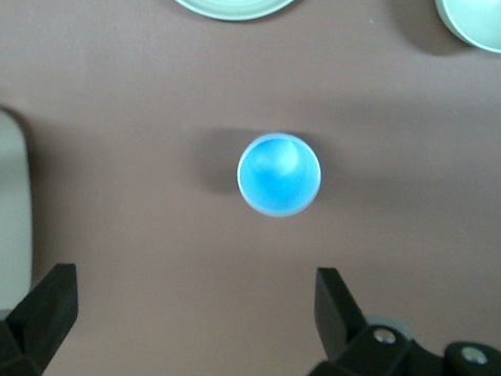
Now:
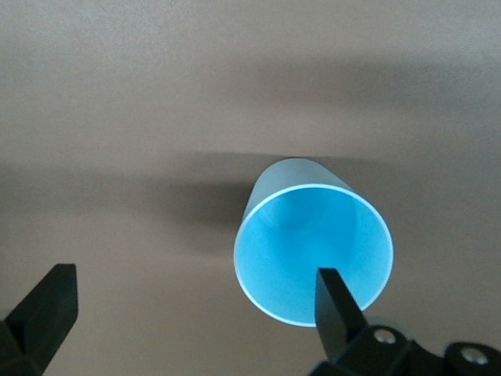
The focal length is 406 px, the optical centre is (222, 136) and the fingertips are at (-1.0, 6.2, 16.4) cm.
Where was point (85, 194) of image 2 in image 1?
[144, 154]
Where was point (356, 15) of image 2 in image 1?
[308, 50]
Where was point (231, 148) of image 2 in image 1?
[234, 126]
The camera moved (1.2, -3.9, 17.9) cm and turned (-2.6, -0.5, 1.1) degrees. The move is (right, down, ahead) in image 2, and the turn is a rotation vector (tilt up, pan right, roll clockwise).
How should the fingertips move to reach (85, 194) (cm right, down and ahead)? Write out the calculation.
In image 1: (144, 154)
Lens distortion: small
Corrected for the turn = (144, 154) rotated by (2.6, 0.5, -1.1) degrees = (148, 137)
Disparity in x = 148 − 85 = 63 px
Pixels from centre = 148 − 222 = -74 px
Depth = (focal length × move right − pixels from centre × move ahead) ÷ disparity = (406 × 1.2 − (-74) × 17.9) ÷ 63 = (487.2 − (-1324.6)) ÷ 63 = 1811.8 ÷ 63 = 28.8 cm
Right of the camera ≈ -9.8 cm
Down from the camera ≈ 4.2 cm
From the fingertips = (right, down, depth) − fingertips = (-9.8, 4.2, 28.8) − (-1.0, 6.2, 16.4) = (-8.8, -2.0, 12.4) cm
Is that point where the fingertips would close? no
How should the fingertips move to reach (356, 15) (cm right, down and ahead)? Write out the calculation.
In image 1: (308, 50)
Lens distortion: small
Corrected for the turn = (308, 50) rotated by (2.6, 0.5, -1.1) degrees = (311, 29)
Disparity in x = 311 − 356 = -45 px
Pixels from centre = 311 − 222 = 89 px
Depth = (focal length × move right − pixels from centre × move ahead) ÷ disparity = (406 × 1.2 − 89 × 17.9) ÷ (-45) = (487.2 − 1593.1) ÷ (-45) = -1105.9 ÷ (-45) = 24.6 cm
Right of the camera = (x − centre x) × depth ÷ focal length = (356 − 222) × 24.6 ÷ 406 = 8.1 cm
Down from the camera = (y − centre y) × depth ÷ focal length = (15 − 136) × 24.6 ÷ 406 = -7.3 cm
From the fingertips = (right, down, depth) − fingertips = (8.1, -7.3, 24.6) − (-1.0, 6.2, 16.4) = (9.1, -13.5, 8.2) cm
Is that point where the fingertips would close? no
